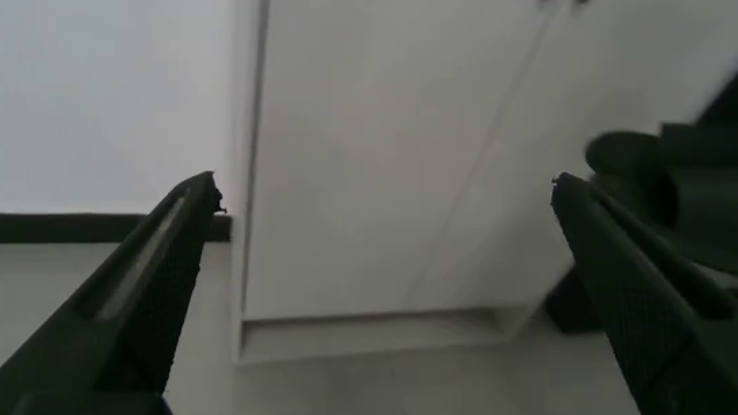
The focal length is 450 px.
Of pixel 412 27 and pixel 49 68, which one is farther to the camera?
pixel 49 68

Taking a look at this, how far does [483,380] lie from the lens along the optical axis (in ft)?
2.354

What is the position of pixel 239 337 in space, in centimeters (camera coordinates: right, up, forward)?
(-16.8, -16.8, 56.7)

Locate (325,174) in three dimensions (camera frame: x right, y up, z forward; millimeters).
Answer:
(-39, 30, 396)

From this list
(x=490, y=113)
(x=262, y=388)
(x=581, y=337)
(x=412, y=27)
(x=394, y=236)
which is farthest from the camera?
(x=581, y=337)

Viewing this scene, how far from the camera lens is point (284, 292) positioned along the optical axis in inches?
20.30

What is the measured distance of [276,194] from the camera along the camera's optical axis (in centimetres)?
39.8

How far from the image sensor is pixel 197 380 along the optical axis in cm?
59.4

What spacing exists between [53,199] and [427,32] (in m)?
0.580

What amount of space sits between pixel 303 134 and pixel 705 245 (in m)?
0.272

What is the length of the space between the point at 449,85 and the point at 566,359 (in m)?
0.621

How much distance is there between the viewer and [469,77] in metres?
0.361

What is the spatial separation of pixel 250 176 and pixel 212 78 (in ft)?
0.793

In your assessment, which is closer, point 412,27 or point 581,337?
point 412,27

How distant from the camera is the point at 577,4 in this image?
0.340 m

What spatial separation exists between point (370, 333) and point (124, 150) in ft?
1.473

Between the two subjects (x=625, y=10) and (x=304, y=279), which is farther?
(x=304, y=279)

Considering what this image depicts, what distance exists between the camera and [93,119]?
1.796ft

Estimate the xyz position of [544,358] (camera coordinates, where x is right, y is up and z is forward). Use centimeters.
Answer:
(30.2, -25.9, 77.2)

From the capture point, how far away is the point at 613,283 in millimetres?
102

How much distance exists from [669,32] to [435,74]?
0.208m

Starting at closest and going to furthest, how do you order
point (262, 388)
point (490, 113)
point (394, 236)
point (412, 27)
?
point (412, 27)
point (490, 113)
point (394, 236)
point (262, 388)

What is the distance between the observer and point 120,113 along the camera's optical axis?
55.1 cm
